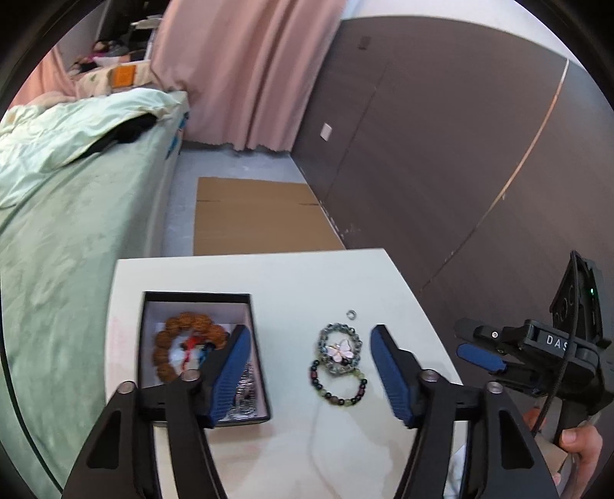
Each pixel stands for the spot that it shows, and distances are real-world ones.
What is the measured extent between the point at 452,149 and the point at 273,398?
31.07 inches

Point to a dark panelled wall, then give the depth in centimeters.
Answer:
[441, 153], 61.9 centimeters

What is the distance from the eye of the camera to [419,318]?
340 mm

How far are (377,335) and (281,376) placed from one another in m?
0.16

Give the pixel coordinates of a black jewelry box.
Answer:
(253, 345)

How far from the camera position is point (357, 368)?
25.7 centimetres

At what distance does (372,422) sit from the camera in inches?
8.53

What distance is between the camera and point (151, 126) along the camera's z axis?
511 mm

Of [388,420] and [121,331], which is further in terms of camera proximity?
[388,420]

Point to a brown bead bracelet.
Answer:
[184,326]

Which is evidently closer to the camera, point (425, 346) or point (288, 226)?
point (425, 346)

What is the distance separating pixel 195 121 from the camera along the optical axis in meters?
1.17

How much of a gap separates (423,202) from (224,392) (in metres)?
0.81

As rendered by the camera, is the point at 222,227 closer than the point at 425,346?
No

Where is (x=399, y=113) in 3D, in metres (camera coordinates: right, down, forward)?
(0.358, -0.604, 0.740)

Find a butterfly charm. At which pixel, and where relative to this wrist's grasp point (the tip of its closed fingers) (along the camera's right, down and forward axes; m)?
(341, 349), offset (0.039, 0.064, 0.137)

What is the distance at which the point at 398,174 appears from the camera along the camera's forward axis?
799mm

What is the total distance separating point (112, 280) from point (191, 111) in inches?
55.32

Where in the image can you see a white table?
(291, 284)

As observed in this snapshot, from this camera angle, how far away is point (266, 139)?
1461 millimetres

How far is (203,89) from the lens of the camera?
102.5 cm

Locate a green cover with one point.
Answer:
(65, 214)

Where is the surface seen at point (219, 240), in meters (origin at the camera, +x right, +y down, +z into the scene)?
(-0.366, -0.110, 0.915)
